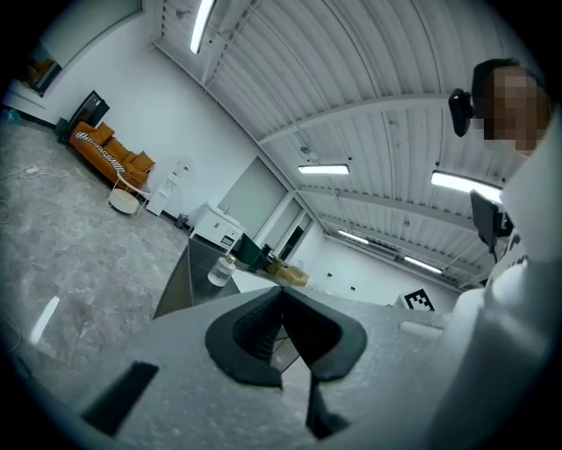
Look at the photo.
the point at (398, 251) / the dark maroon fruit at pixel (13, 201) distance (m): can't see any dark maroon fruit
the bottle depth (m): 0.38
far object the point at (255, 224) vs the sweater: not in frame
